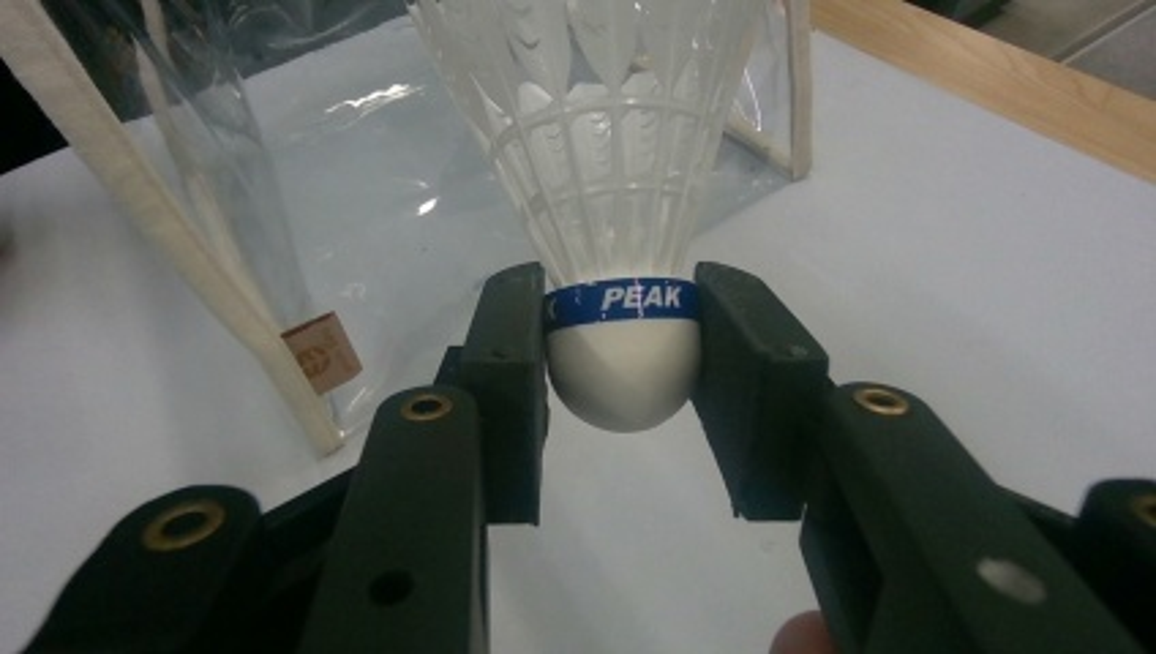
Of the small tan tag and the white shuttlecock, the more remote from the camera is the small tan tag.
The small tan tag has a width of 1.6 centimeters.
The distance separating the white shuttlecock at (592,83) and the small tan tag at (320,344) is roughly 13.6 centimeters.
